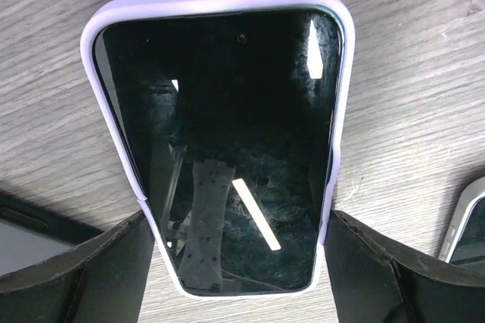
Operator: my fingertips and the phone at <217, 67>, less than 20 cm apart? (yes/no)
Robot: Yes.
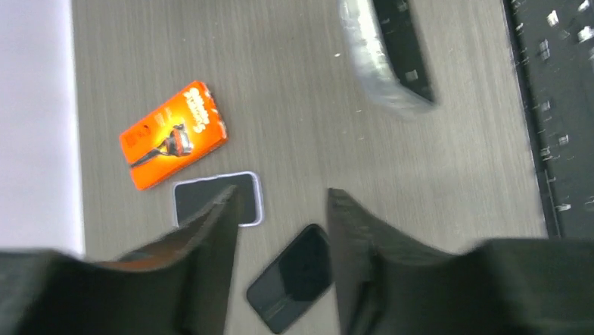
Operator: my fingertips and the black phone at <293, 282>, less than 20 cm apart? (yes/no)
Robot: No.
